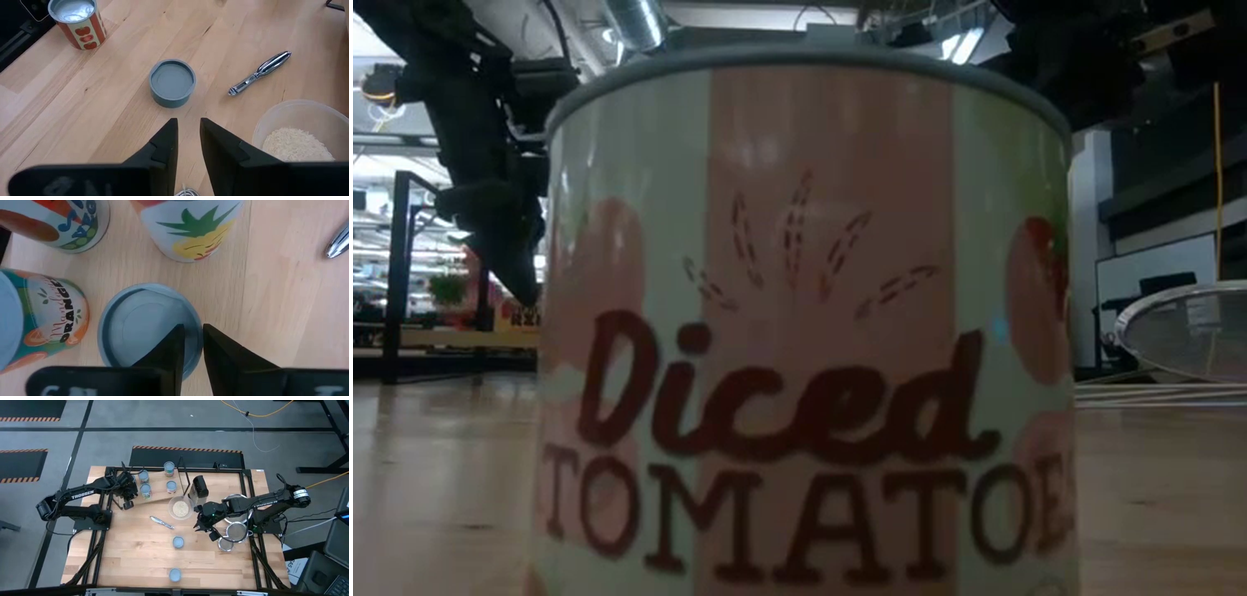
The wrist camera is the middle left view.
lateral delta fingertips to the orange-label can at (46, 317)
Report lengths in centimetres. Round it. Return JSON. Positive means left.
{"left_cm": 8}
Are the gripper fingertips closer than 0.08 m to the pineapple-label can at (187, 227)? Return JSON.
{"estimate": true}
